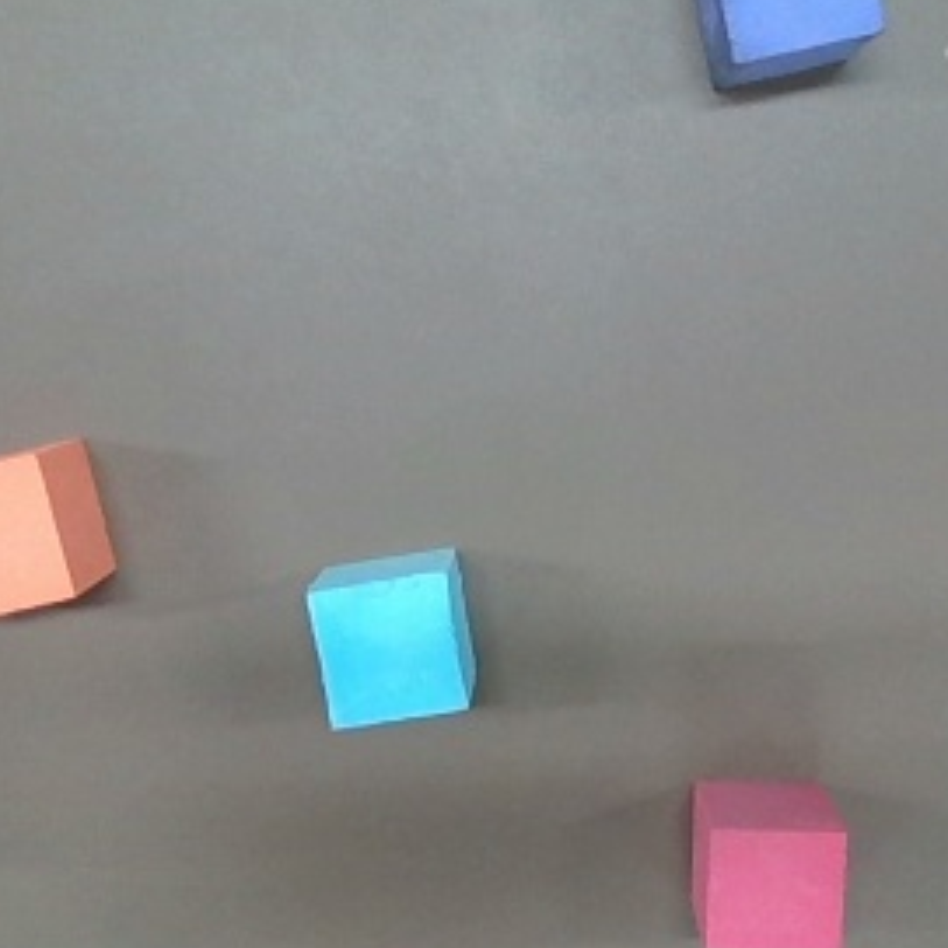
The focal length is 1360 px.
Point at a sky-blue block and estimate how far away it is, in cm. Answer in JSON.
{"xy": [393, 641], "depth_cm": 55.4}
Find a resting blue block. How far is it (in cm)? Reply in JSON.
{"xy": [788, 5], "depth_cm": 51.0}
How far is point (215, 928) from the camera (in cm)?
65.0
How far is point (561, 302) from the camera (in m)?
0.591
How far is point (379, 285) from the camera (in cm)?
59.2
